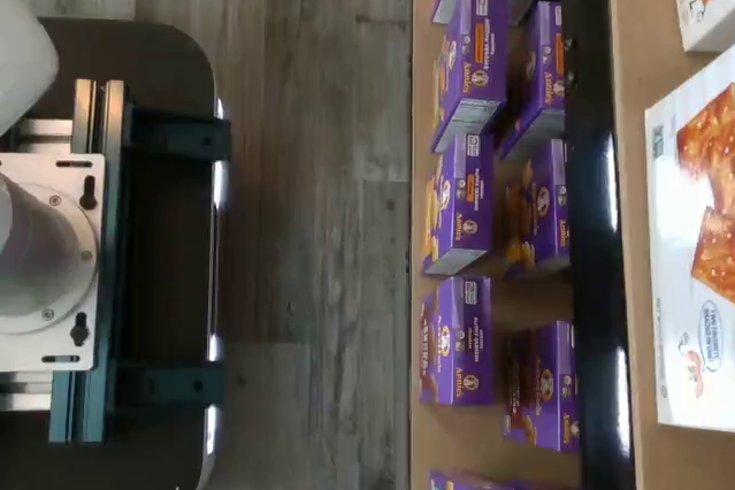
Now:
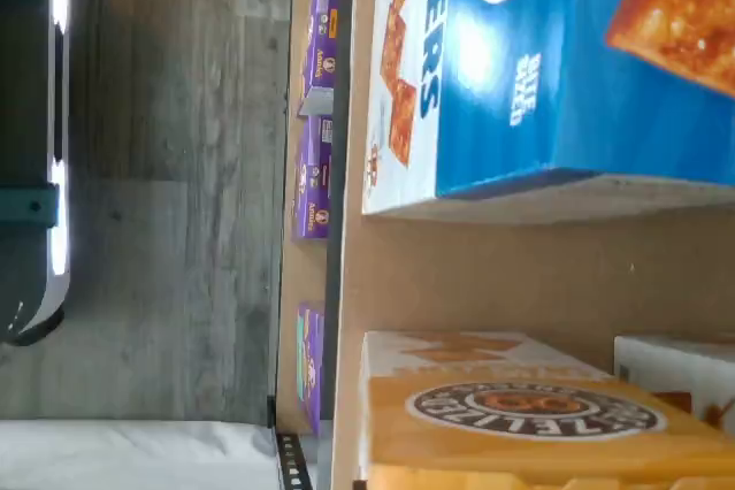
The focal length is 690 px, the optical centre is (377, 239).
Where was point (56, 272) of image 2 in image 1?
[209, 450]
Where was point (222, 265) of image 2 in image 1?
[345, 429]
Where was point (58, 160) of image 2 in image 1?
[212, 335]
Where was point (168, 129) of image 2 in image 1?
[291, 291]
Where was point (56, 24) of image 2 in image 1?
[214, 204]
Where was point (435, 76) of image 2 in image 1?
out of view
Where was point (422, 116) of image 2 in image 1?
out of view
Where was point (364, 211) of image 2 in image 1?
[662, 420]
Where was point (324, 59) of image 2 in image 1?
[464, 222]
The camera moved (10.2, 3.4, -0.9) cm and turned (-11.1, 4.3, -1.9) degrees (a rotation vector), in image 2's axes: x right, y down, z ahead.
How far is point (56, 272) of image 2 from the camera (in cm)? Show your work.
In image 1: (209, 450)
Lens distortion: small
Without the rotation = (209, 450) rotated by (11.1, -4.3, 1.9) degrees = (156, 307)
Shift in x = 156 - 56 = 100 px
Pixels from centre = 156 - 377 = -221 px
Depth = (focal length · move right - pixels from centre · move ahead) / shift = (690 · 10.2 - (-221) · (-0.9)) / 100 = (7038 - 198.9) / 100 = 6839.1 / 100 = 68.4 cm
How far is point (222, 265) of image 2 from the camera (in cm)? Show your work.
In image 1: (345, 429)
Lens distortion: small
Without the rotation = (345, 429) rotated by (11.1, -4.3, 1.9) degrees = (291, 290)
Shift in x = 291 - 222 = 69 px
Pixels from centre = 291 - 377 = -86 px
Depth = (focal length · move right - pixels from centre · move ahead) / shift = (690 · 10.2 - (-86) · (-0.9)) / 69 = (7038 - 77.4) / 69 = 6960.6 / 69 = 100.9 cm
